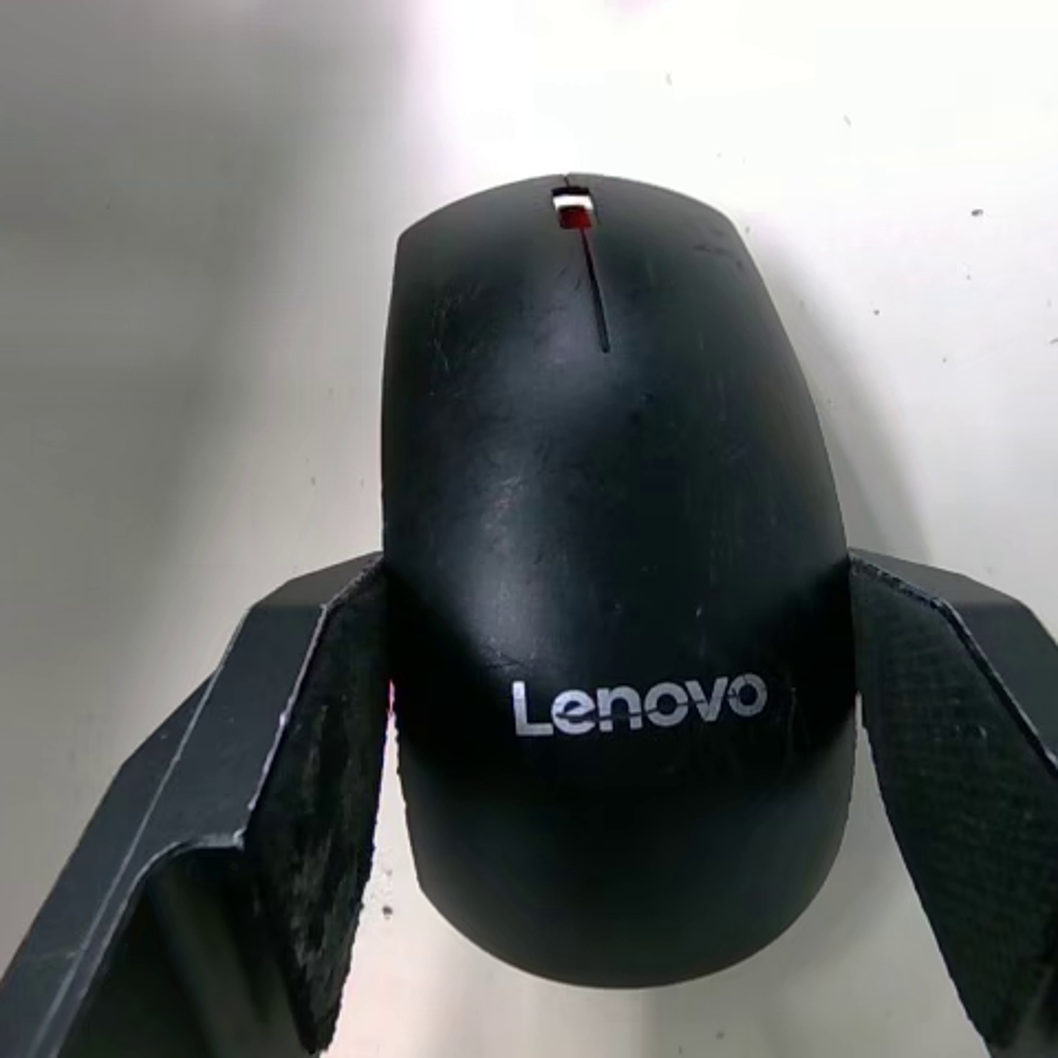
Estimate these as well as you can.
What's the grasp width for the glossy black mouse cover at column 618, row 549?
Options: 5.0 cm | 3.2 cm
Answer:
5.0 cm
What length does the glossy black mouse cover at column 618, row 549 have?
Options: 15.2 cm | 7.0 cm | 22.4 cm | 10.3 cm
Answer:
10.3 cm
